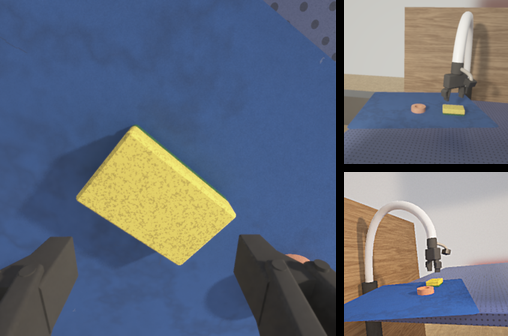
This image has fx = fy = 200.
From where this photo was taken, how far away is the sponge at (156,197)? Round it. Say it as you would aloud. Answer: Twelve centimetres
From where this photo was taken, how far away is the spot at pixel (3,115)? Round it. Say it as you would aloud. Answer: Twelve centimetres
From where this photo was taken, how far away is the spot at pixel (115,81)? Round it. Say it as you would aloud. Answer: Twelve centimetres
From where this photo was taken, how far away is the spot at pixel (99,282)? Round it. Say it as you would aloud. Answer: Eighteen centimetres
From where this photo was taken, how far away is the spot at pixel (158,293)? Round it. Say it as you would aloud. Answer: Eighteen centimetres
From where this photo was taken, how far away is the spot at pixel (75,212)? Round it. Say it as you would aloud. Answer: Fifteen centimetres
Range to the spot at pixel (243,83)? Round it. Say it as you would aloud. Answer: Twelve centimetres
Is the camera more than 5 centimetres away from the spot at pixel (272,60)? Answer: Yes
